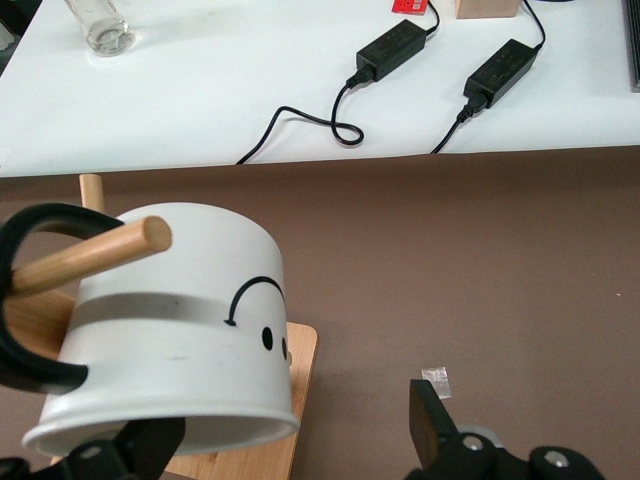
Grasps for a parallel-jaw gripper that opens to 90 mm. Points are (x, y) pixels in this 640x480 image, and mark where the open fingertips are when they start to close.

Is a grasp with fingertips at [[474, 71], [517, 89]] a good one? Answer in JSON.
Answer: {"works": true}

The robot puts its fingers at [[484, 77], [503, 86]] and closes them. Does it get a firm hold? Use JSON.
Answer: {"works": false, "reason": "too_narrow"}

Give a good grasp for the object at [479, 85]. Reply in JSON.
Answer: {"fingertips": [[470, 66], [518, 97]]}

